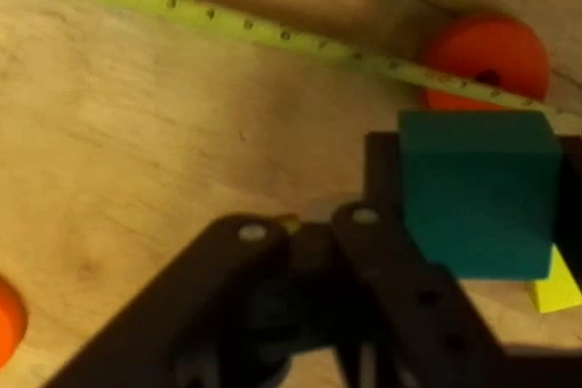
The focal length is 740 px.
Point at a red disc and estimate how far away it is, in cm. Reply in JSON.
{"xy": [496, 56], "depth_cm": 20.3}
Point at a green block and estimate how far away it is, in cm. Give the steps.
Location: (480, 202)
Edges: (478, 278), (480, 112)
Apparent span = √((480 - 478)² + (278 - 112)²) = 166 px
True span ≈ 3.6 cm
Depth = focal length · true span / apparent span = 740 · 3.6 / 166 = 16.0 cm
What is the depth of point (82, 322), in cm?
23.0
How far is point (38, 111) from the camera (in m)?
0.205
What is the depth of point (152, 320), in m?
0.098
